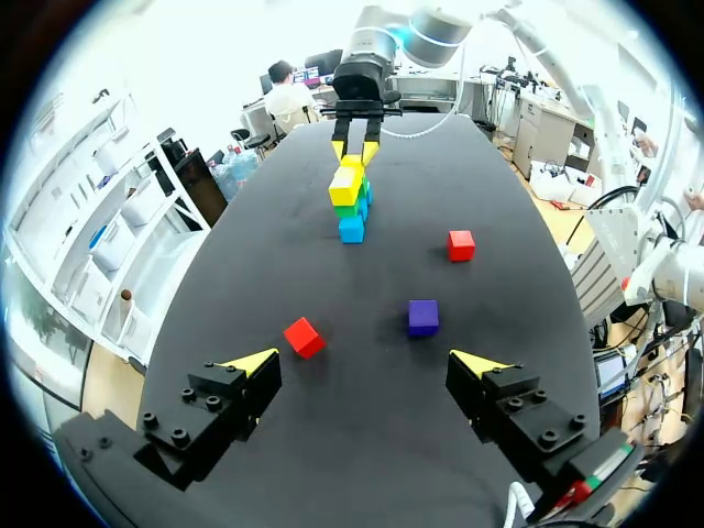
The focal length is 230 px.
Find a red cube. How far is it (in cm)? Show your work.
Location: (305, 336)
Edge pixels: (292, 323), (315, 353)
Size in pixels = √((315 − 292)² + (353 − 323)²) = 38 px
Real size ≈ 4.2 cm
Distance from the camera = focal length × real size / size in pixels = 230 × 4.2 / 38 = 25.4 cm
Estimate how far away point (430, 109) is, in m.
2.290
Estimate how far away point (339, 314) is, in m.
0.280
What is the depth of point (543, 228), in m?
0.317
